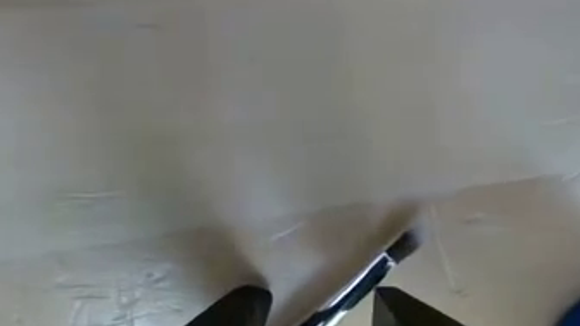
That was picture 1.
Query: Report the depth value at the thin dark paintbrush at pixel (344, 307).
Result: Estimated at 10.6 centimeters.
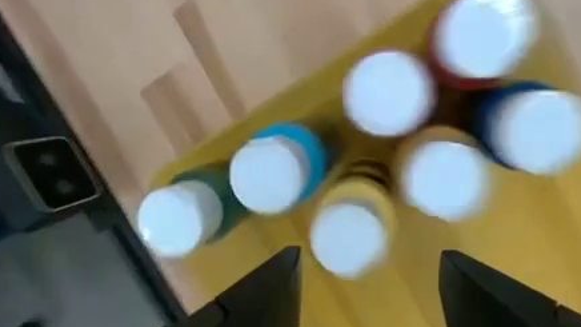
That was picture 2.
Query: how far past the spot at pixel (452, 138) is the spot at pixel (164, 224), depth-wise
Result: Roughly 2.8 centimeters farther from the camera.
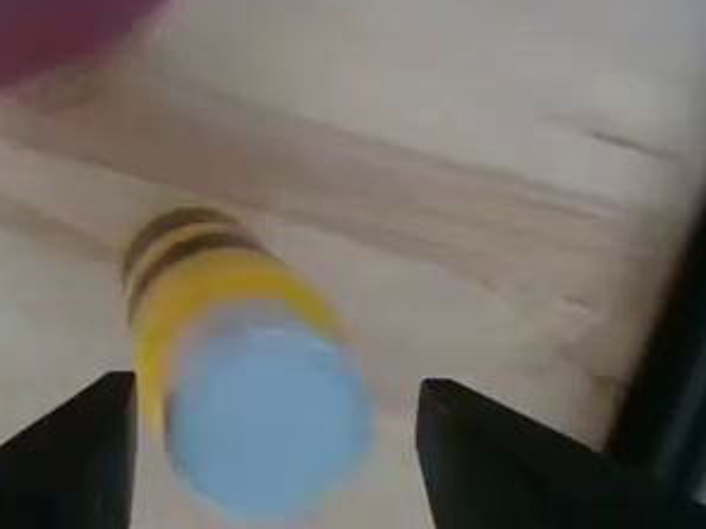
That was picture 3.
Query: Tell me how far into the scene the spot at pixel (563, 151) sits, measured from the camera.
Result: It's about 21.8 centimeters away.
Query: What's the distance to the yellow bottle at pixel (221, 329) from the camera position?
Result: Its depth is about 10.3 centimeters.
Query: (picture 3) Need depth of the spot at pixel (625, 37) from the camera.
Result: The spot at pixel (625, 37) sits about 21.6 centimeters away.
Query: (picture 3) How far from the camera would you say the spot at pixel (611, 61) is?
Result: Its depth is about 21.6 centimeters.
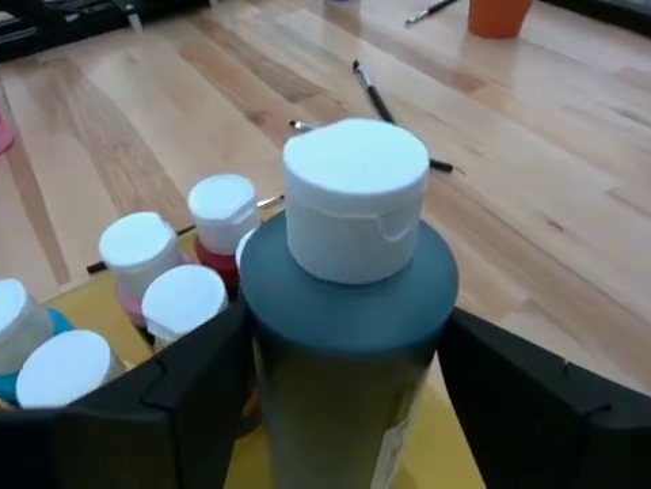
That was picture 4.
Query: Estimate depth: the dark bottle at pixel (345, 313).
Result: Depth: 8.7 centimeters.
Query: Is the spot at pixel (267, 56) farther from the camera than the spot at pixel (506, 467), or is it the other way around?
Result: That would be the spot at pixel (267, 56).
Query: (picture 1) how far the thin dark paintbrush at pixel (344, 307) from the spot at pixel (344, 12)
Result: It's about 5.6 centimeters.
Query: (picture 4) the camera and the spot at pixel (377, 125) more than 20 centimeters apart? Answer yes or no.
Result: No.
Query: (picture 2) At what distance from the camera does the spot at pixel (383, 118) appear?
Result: Roughly 14.3 centimeters.
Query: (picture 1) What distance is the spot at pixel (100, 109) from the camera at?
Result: I'd estimate 7.4 centimeters.
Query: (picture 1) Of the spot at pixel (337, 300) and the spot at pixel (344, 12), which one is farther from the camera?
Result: The spot at pixel (337, 300) is more distant.
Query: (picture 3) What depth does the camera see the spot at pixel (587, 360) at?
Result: Its depth is about 23.5 centimeters.
